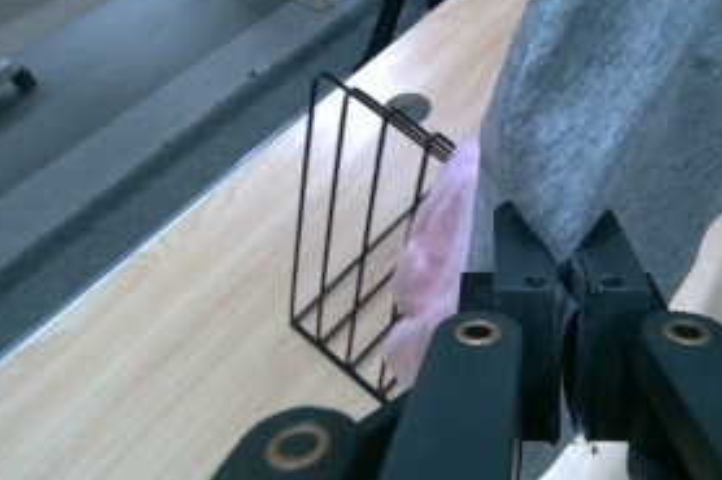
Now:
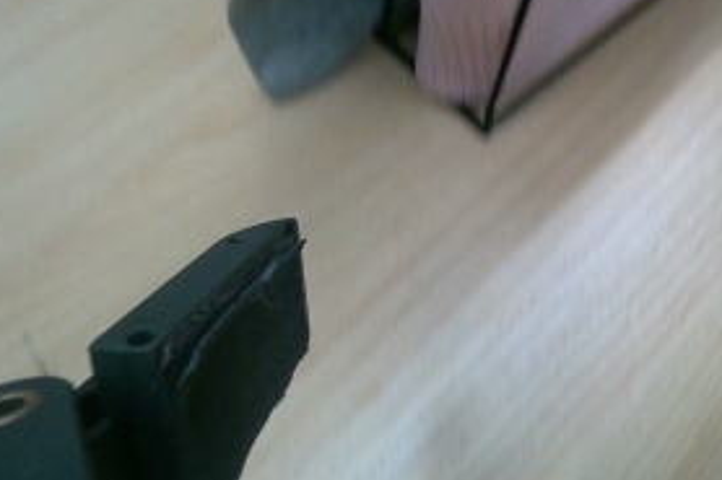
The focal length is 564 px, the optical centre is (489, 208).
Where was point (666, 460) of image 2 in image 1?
out of view
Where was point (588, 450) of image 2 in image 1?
out of view
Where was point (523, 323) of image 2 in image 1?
out of view
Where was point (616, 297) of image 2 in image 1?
out of view
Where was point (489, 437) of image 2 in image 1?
out of view
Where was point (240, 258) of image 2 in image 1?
on the gripper
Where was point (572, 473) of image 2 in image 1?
out of view
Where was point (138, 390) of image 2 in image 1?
on the gripper
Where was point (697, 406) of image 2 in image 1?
out of view
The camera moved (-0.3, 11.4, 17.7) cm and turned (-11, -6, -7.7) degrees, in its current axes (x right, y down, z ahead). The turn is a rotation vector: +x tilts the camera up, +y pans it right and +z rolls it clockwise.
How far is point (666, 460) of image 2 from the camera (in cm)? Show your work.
Same point in image 1: out of view, so can't triangulate
Estimated depth ≈ 15.6 cm
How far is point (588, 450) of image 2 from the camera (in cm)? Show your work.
Same point in image 1: out of view, so can't triangulate
Estimated depth ≈ 15.9 cm
